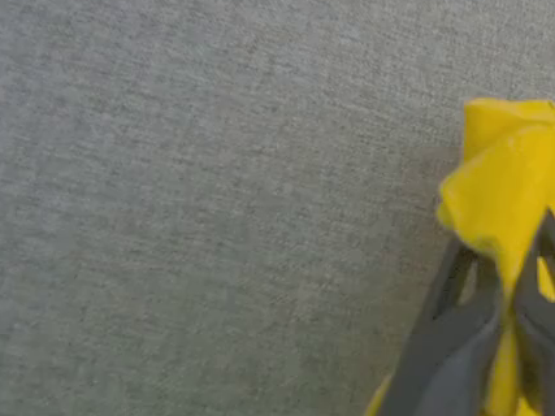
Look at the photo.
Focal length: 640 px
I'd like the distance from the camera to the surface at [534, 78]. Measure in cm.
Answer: 15.8 centimetres.
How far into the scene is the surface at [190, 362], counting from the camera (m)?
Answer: 0.136 metres.
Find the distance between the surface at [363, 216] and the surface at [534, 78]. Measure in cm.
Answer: 6.2 centimetres.
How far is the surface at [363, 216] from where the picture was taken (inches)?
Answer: 5.7 inches.
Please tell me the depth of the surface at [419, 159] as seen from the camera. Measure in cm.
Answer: 14.9 centimetres.
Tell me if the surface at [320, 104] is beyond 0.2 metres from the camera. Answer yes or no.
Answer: No.
